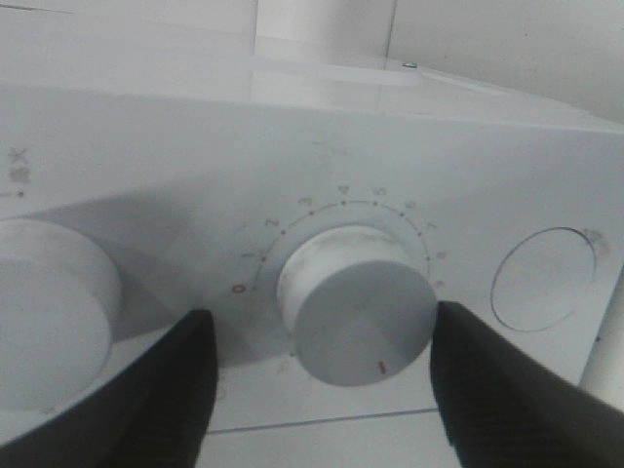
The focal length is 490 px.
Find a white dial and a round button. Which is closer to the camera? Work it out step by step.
White dial: at (356, 316), depth ≈ 11.4 cm
Round button: at (543, 278), depth ≈ 14.4 cm
Comparison: 11.4 < 14.4
Closer to the camera: white dial
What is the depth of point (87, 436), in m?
0.065
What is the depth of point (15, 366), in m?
0.100
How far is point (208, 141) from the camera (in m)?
0.106
